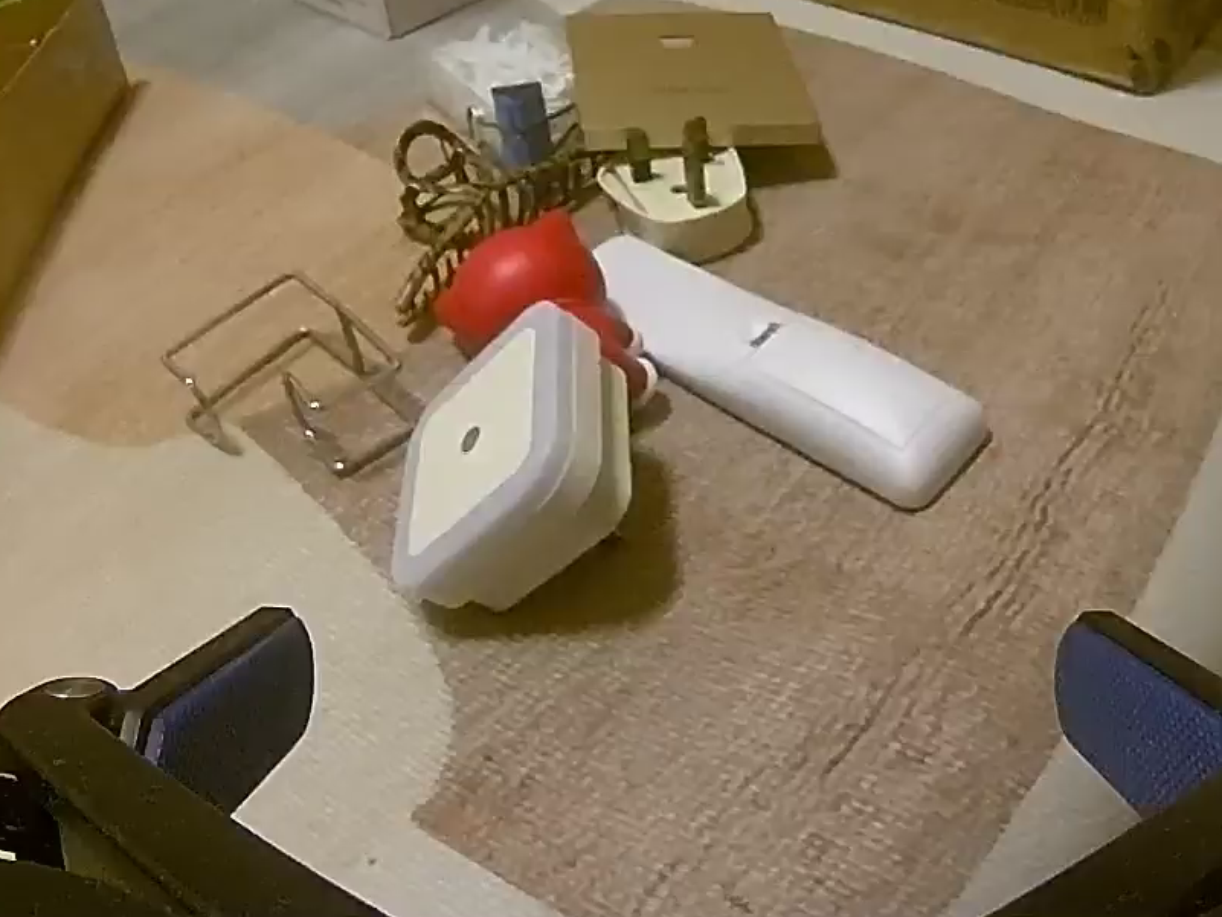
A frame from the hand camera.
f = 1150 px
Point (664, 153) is 2.0 cm above the table.
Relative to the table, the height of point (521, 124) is 3.0 cm.
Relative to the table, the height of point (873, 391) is 1.5 cm.
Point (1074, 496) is 0.0 cm above the table.
